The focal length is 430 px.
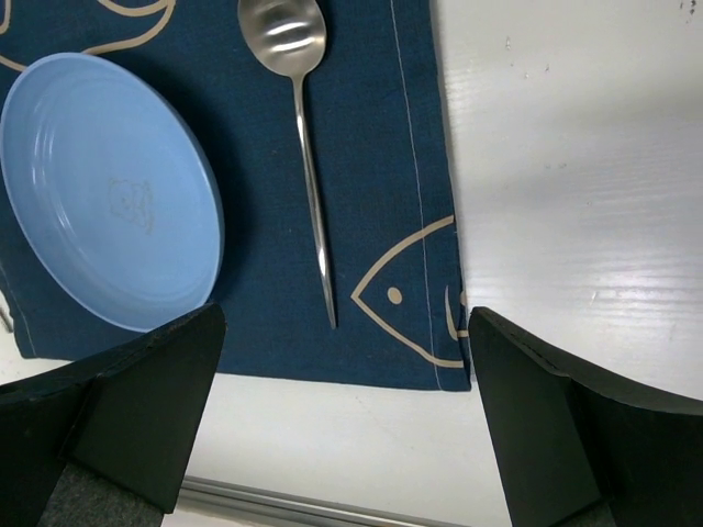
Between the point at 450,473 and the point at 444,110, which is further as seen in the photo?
the point at 450,473

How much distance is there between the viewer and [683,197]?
0.204 m

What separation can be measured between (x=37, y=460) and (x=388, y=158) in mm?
211

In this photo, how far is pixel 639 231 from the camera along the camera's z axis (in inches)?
8.51

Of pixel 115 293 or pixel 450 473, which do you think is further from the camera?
pixel 115 293

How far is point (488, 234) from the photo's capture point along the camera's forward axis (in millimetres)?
244

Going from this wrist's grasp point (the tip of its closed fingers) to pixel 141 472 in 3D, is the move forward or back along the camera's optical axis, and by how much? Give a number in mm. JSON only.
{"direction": "back", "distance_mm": 53}

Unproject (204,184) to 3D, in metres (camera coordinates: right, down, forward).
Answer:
(-0.097, -0.047, 0.267)

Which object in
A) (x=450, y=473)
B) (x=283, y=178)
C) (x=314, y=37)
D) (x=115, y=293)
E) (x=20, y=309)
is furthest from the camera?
(x=20, y=309)

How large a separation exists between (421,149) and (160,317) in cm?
23.7

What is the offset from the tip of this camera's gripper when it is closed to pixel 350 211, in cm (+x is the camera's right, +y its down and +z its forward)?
(-0.1, -4.9, 11.7)

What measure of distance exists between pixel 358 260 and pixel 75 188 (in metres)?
0.241

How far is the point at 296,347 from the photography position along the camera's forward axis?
318mm

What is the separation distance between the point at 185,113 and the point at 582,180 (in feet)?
0.803

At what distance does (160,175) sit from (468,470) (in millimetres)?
307

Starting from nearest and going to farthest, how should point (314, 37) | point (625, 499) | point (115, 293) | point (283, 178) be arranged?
1. point (625, 499)
2. point (314, 37)
3. point (283, 178)
4. point (115, 293)

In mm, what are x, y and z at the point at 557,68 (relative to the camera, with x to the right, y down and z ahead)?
(93, -91, 203)

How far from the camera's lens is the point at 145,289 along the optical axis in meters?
0.346

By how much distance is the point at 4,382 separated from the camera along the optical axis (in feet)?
1.671

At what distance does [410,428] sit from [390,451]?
0.031 m

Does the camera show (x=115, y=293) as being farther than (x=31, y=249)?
No

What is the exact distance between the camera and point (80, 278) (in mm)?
356

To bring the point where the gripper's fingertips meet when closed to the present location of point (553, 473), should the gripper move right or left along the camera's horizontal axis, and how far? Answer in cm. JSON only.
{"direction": "right", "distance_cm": 4.4}

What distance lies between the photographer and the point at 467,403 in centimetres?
29.0

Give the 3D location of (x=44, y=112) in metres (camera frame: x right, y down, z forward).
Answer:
(-0.233, -0.109, 0.313)

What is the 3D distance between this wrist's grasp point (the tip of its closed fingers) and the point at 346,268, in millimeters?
134

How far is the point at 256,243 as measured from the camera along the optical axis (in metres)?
0.300
